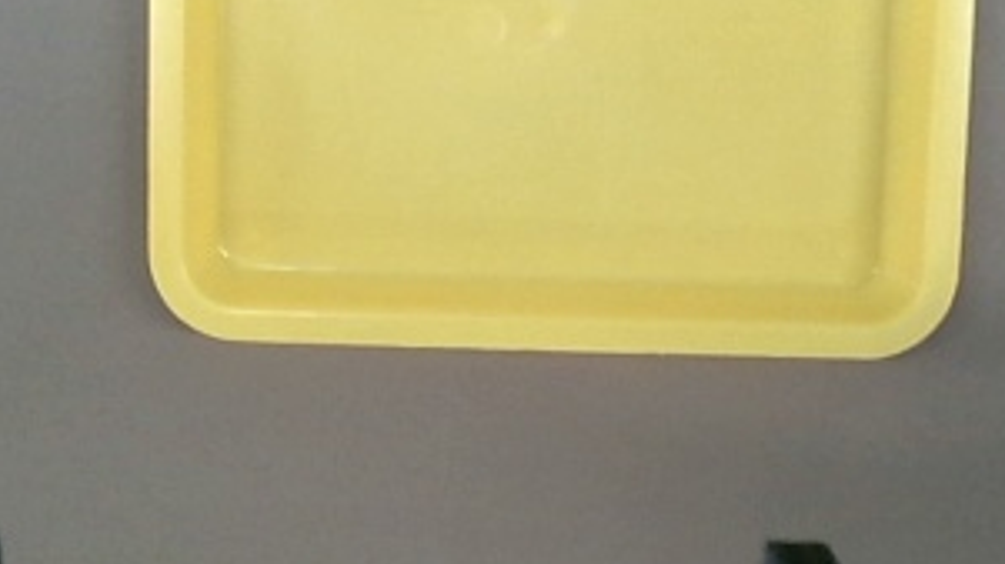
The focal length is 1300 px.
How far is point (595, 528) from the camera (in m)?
0.57
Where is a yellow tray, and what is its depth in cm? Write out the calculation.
Position in the image: (562, 8)
Edges: (150, 12), (968, 33)
Apparent span = √((968 − 150)² + (33 − 12)²) = 818 px
Real span ≈ 33.8 cm
Distance from the camera = focal length × real span / apparent span = 1300 × 33.8 / 818 = 53.7 cm
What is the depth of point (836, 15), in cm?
55.1
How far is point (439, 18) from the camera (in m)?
0.55
